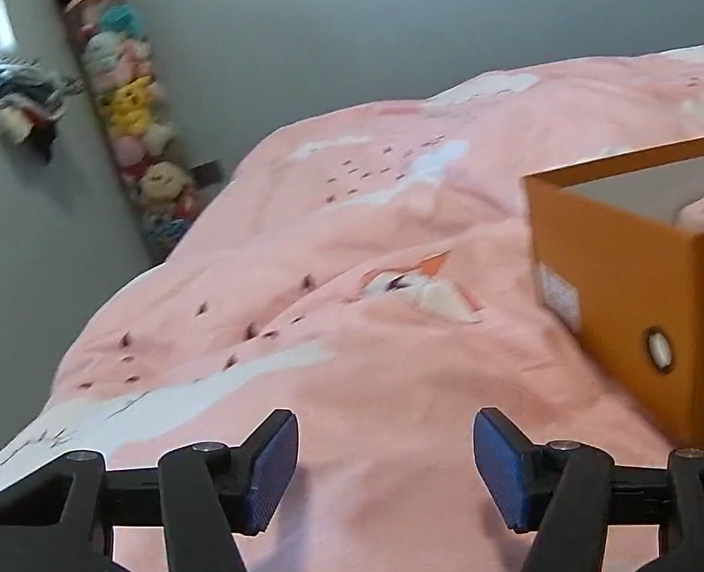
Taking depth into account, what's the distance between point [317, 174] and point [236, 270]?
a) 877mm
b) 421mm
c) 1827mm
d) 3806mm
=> b
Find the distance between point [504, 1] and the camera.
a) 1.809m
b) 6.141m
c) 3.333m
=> a
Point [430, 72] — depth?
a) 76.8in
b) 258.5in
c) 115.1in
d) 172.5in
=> a
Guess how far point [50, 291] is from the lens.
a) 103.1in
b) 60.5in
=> b
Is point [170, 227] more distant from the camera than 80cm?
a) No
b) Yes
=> b
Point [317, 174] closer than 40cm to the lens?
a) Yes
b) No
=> b
